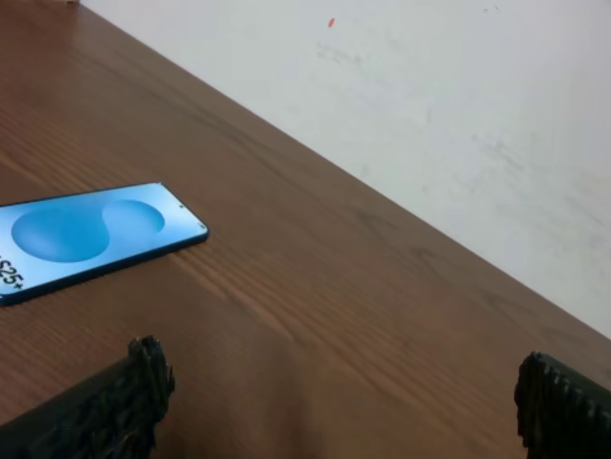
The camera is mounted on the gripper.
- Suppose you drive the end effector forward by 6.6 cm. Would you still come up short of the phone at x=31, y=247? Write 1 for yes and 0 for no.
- 1
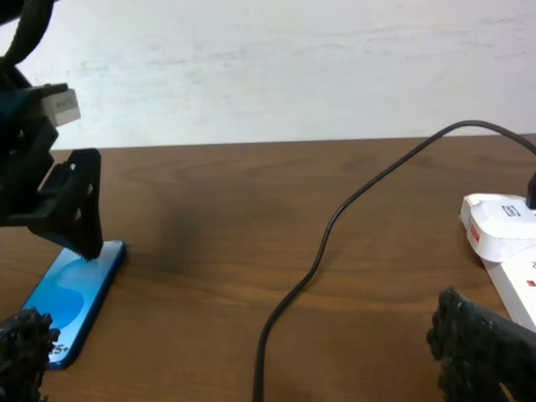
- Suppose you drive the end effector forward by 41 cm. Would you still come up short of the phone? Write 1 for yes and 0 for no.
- 0
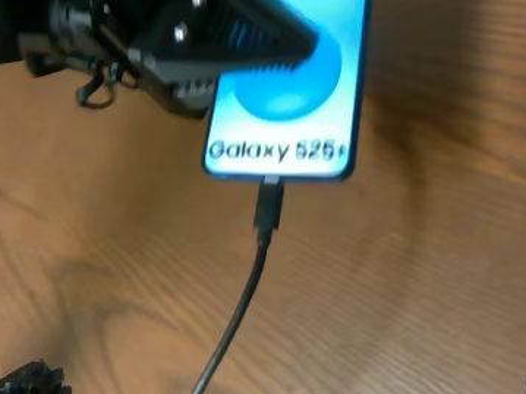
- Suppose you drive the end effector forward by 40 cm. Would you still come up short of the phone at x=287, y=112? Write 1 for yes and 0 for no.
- 0
